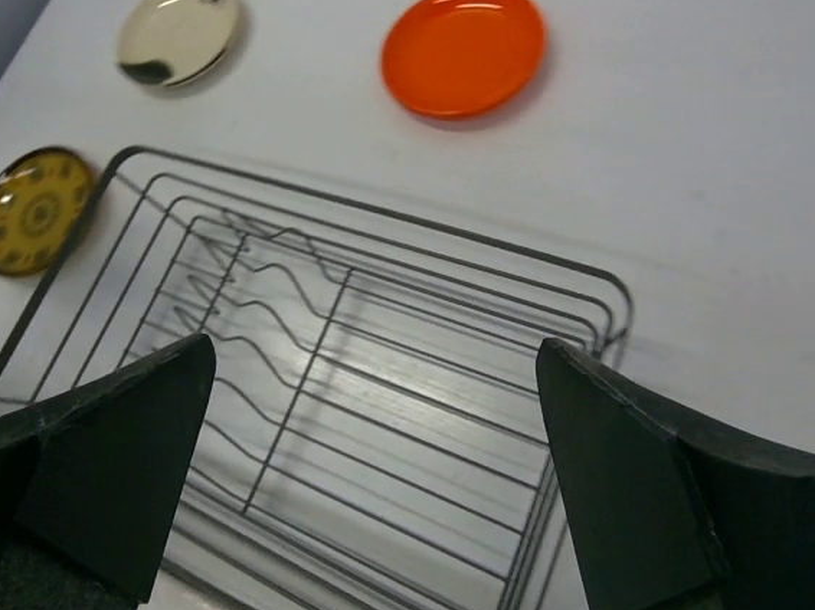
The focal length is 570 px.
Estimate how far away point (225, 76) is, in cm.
60.4
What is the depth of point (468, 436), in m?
0.413
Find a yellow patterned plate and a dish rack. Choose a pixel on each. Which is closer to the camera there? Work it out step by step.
Yellow patterned plate: pixel (28, 213), depth: about 60.5 cm
Dish rack: pixel (373, 482), depth: about 41.9 cm
Depths: 41.9 < 60.5
Closer to the camera: dish rack
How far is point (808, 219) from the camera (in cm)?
40.3
